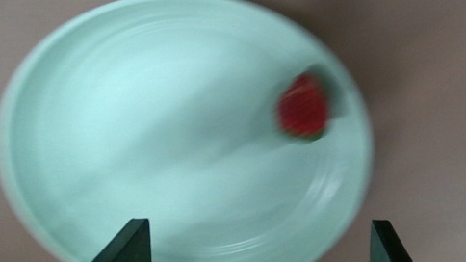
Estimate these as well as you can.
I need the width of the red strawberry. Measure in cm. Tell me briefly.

Around 2.7 centimetres across.

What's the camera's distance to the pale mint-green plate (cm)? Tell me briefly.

Maybe 21.4 centimetres.

